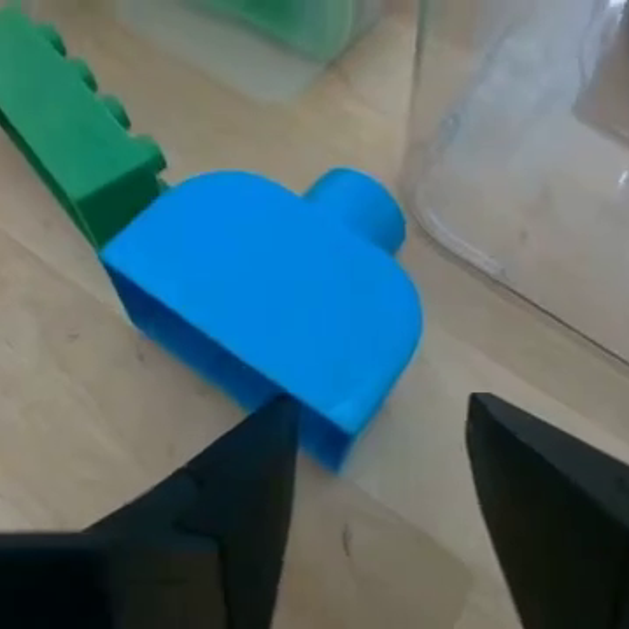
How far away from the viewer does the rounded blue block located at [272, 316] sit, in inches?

In camera coordinates, the rounded blue block located at [272, 316] has a depth of 4.3 inches.

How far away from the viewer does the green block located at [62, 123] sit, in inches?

In camera coordinates, the green block located at [62, 123] has a depth of 5.1 inches.

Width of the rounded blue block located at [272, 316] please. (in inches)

The rounded blue block located at [272, 316] is roughly 2.5 inches across.

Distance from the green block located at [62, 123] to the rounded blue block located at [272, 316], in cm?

The Euclidean distance from the rounded blue block located at [272, 316] to the green block located at [62, 123] measures 7.0 centimetres.

